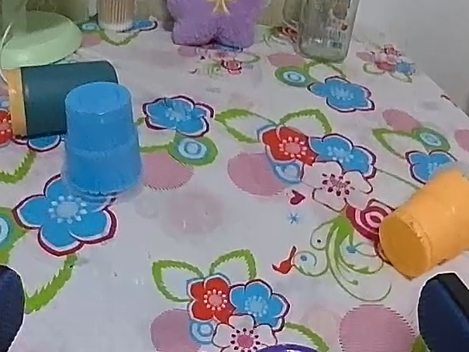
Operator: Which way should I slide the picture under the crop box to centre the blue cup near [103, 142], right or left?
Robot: right
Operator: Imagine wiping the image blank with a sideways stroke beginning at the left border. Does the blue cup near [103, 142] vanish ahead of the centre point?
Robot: yes
